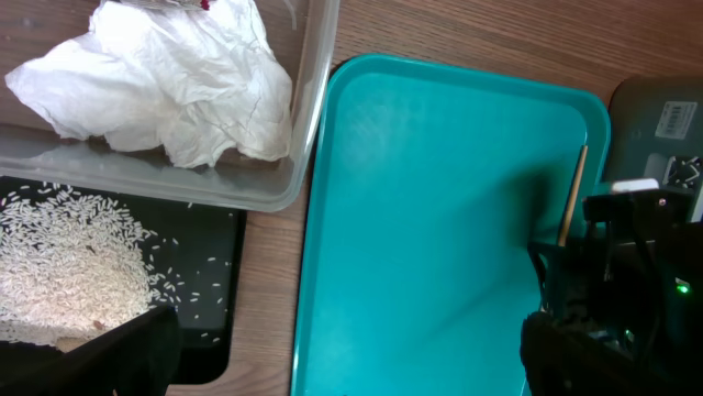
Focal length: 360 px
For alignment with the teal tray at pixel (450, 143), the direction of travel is right.
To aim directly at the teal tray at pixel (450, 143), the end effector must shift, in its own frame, down.
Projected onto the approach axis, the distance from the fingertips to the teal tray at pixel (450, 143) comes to 269 millimeters.
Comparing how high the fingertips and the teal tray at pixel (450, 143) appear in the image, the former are lower.
